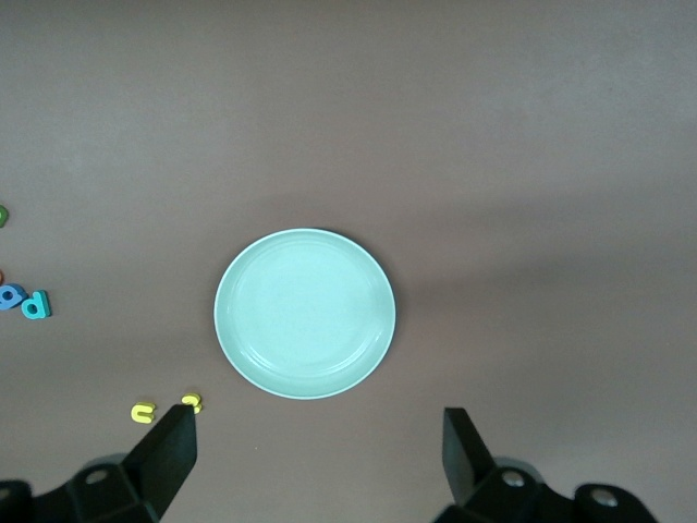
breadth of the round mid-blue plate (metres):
0.197
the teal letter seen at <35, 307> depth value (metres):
0.474
